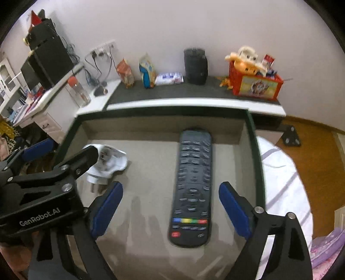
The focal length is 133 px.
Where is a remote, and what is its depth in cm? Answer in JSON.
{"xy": [192, 187], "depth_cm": 14.5}
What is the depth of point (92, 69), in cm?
84.2
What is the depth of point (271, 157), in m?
0.159
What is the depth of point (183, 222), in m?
0.127
